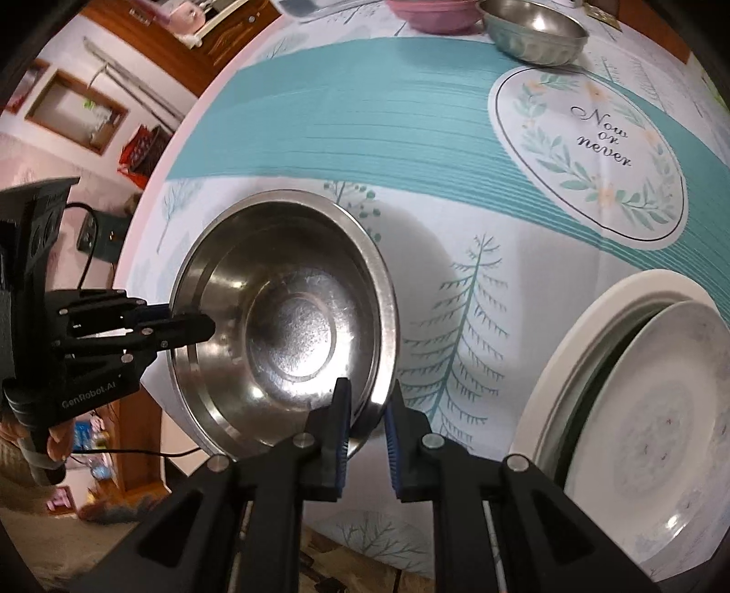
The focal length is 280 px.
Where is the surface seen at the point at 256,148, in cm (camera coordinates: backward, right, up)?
(-22.5, -10.8, 16.4)

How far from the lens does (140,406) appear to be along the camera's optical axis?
106.3 centimetres

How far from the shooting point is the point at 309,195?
129 mm

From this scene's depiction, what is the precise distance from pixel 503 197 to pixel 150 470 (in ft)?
6.695

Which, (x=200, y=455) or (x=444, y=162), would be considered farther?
(x=200, y=455)

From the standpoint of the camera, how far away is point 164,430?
47.55 inches

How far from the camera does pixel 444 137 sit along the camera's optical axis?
0.167 metres

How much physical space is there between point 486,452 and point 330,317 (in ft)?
0.405

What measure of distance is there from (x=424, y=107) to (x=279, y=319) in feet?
0.648

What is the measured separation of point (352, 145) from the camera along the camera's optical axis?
7.44 inches

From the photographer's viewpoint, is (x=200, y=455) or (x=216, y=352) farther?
(x=200, y=455)

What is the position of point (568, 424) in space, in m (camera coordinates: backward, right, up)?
(-0.112, 0.108, -0.059)

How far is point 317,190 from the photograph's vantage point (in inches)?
7.57

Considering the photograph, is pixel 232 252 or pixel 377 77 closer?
pixel 232 252

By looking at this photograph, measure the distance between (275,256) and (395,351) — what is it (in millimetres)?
103

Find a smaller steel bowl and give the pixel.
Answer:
(534,30)

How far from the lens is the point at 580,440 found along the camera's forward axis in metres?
0.116

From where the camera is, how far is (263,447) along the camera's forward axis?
15.0 cm
